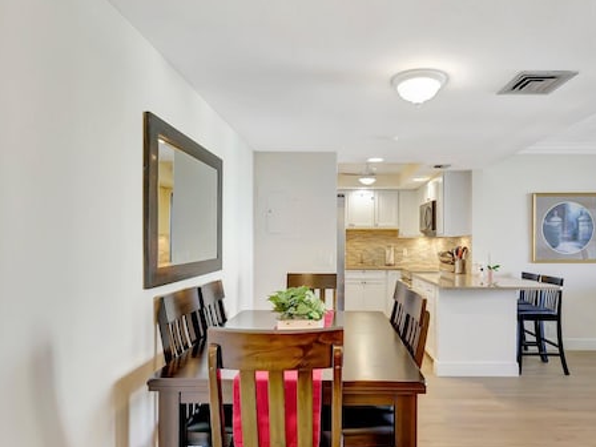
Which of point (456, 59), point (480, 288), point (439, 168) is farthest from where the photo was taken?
point (439, 168)

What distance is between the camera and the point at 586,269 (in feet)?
17.1

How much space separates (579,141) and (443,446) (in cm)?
404

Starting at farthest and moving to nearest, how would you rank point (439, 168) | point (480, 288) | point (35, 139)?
point (439, 168) > point (480, 288) > point (35, 139)

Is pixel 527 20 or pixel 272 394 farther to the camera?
pixel 527 20

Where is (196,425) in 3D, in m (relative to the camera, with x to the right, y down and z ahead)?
(-0.42, 0.85, 1.93)

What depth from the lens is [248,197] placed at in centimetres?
441

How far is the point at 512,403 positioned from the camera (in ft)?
11.4

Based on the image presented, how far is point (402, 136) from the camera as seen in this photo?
12.6 ft

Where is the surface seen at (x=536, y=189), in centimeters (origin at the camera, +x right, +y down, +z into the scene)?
(289, -41, 538)

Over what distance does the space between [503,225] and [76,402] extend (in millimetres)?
5094

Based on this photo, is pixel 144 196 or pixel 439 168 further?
pixel 439 168

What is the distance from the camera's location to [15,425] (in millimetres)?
1223

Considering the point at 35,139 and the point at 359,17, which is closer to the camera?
the point at 35,139

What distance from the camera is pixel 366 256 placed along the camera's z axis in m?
7.64

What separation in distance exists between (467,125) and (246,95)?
1712 mm

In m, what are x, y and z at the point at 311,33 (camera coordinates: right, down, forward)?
(0.06, -0.79, 1.97)

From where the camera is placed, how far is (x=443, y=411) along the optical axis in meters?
3.34

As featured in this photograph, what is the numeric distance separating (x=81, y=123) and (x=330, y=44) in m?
1.09

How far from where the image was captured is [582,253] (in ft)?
17.2

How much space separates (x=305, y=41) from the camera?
2058mm

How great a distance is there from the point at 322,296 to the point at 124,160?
2.04m

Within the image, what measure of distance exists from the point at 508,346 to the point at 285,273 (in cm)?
227
